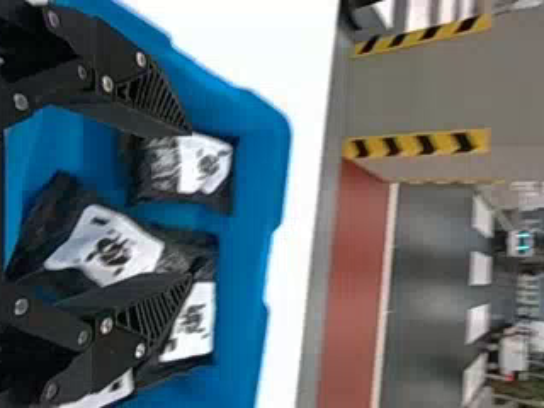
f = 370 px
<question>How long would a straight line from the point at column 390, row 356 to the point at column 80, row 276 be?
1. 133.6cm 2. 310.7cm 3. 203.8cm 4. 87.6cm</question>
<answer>2</answer>
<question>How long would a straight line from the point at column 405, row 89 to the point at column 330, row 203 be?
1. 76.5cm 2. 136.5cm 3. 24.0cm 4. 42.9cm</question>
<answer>1</answer>
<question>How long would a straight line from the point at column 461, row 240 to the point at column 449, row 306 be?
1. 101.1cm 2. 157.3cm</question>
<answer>1</answer>
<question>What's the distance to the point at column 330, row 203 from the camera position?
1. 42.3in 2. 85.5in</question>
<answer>2</answer>
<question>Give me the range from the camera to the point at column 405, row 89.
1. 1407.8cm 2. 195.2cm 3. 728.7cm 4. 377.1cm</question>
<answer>2</answer>
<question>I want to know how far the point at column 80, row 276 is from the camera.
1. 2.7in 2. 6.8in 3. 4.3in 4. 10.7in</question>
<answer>4</answer>
